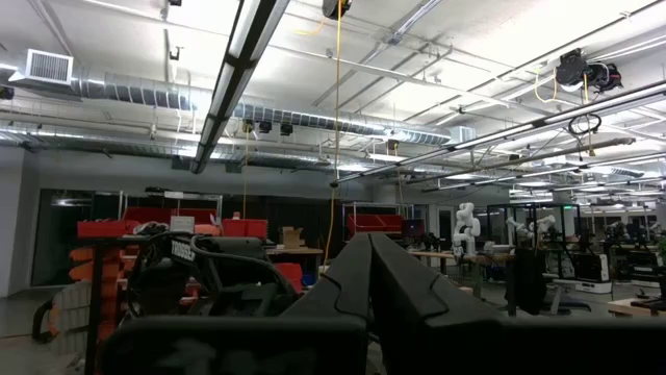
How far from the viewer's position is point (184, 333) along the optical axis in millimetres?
35

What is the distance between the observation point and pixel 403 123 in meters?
4.54

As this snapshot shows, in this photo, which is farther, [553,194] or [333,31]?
[553,194]

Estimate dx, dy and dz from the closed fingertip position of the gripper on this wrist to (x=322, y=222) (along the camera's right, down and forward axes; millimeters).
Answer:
(-203, 497, 5138)

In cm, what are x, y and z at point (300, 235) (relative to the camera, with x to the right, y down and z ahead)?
(-51.9, 70.8, 511.3)

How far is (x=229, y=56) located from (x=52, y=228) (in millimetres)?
4726

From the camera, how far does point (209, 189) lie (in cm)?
520.8

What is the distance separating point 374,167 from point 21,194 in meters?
5.17

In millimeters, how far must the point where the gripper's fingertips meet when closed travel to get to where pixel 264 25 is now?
1827

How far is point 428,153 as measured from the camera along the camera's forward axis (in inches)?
205.00

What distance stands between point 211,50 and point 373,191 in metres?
3.26

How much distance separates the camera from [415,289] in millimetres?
68

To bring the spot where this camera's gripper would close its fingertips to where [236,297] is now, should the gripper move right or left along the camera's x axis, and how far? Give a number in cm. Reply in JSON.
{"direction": "left", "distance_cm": 11.3}

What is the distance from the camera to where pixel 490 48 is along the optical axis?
321.4 cm

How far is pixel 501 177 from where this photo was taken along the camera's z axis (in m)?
5.54

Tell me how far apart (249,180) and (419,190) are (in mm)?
2744

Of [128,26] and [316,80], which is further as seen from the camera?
[316,80]

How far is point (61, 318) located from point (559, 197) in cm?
647.9

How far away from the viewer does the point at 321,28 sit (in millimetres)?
2890

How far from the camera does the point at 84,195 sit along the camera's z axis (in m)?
5.04

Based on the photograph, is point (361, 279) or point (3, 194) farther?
point (3, 194)

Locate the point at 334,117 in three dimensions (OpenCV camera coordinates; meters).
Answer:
(0.002, -0.872, 4.081)

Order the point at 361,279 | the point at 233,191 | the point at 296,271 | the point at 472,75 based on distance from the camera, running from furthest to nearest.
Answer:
the point at 233,191, the point at 472,75, the point at 296,271, the point at 361,279

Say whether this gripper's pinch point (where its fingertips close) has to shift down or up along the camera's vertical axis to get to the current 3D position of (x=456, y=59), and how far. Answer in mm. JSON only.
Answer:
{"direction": "up", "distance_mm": 1320}

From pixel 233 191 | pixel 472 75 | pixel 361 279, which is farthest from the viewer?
pixel 233 191

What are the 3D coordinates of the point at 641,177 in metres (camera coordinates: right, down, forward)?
(4.663, -0.176, 5.056)

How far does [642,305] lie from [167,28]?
3.88 meters
